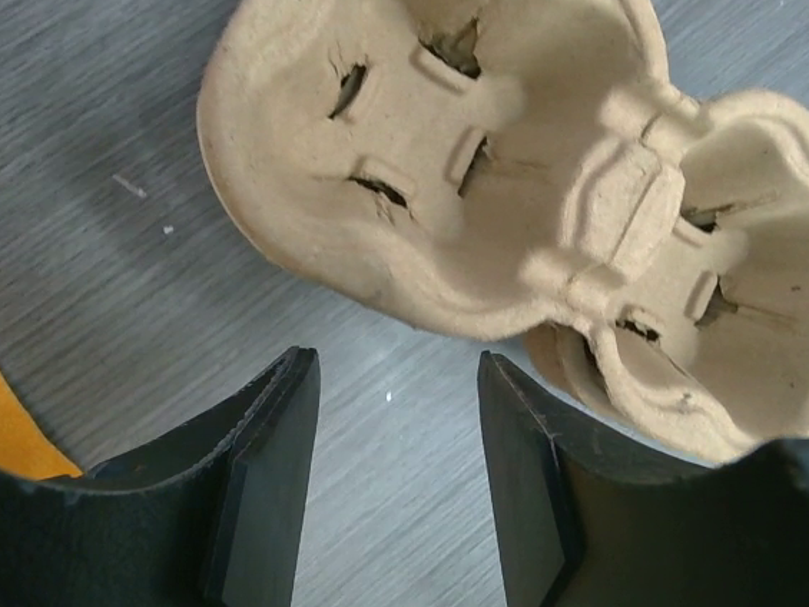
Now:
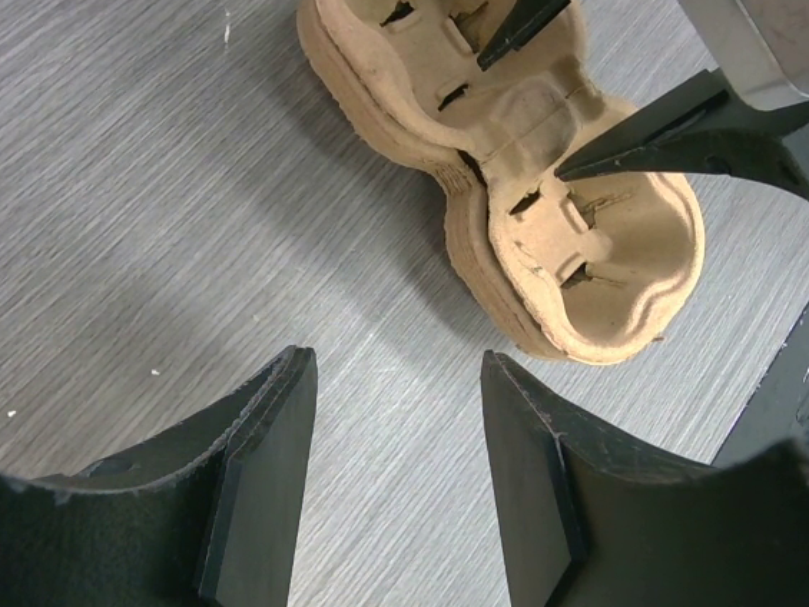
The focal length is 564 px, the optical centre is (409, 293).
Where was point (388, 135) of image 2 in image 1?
moved
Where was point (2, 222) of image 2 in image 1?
out of view
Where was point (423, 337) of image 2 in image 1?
hidden
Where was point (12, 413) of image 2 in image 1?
[168, 229]
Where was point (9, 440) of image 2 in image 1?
[161, 261]
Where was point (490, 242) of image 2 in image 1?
moved
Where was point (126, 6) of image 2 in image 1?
out of view
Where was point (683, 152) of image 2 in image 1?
moved
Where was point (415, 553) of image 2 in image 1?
hidden
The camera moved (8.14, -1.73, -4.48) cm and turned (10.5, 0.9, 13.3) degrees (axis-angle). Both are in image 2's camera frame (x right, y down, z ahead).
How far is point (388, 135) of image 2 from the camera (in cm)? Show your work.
Match in image 1: it moved, so can't triangulate
Depth: about 22.1 cm
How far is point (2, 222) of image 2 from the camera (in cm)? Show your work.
Match in image 1: out of view, so can't triangulate
Depth: about 23.0 cm
